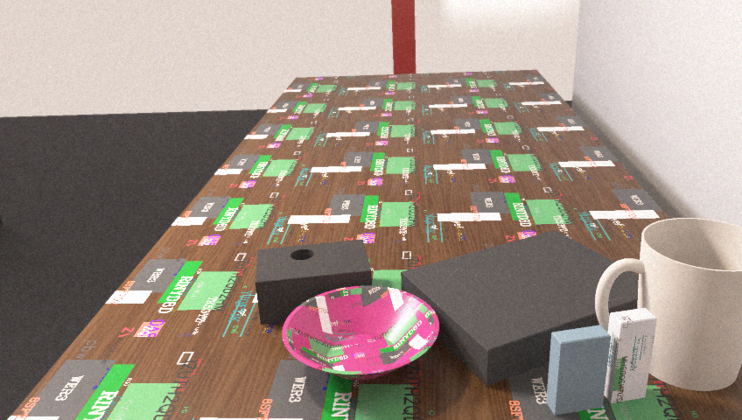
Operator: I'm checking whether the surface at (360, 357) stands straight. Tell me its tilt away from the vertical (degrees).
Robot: about 90 degrees
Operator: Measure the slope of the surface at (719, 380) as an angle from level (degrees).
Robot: about 84 degrees
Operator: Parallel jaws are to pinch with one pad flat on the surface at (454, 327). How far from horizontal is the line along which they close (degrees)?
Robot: about 1 degree
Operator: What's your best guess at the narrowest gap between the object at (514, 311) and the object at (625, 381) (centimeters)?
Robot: about 4.7cm
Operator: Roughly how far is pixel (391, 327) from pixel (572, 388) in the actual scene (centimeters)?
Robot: about 16.7cm
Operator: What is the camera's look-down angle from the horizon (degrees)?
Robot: about 23 degrees
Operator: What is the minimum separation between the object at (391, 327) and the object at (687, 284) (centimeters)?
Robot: about 12.6cm
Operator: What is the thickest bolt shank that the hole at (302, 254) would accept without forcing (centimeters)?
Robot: about 2.4cm
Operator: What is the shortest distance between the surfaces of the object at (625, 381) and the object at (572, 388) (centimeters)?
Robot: about 0.8cm
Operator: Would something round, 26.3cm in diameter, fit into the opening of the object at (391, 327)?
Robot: no
